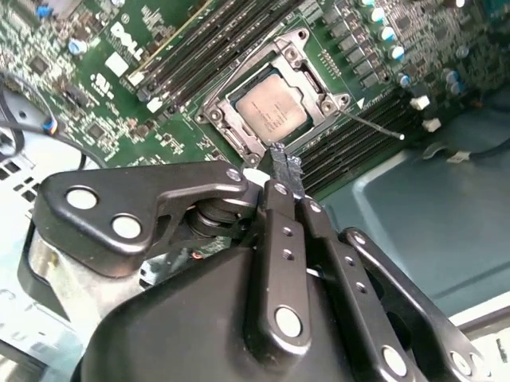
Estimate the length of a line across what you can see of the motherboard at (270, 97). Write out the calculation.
True span: about 32.0 cm
Endpoints: (45, 97), (470, 97)
Apparent span = 470 - 45 = 425 px
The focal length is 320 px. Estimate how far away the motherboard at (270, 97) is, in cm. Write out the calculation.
Depth = focal length * true span / apparent span = 320 * 32.0 / 425 = 24.1 cm
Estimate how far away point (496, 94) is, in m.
0.225
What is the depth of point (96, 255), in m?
0.066
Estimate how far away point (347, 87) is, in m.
0.231
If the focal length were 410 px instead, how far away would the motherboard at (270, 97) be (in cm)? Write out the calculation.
Depth = focal length * true span / apparent span = 410 * 32.0 / 425 = 30.9 cm
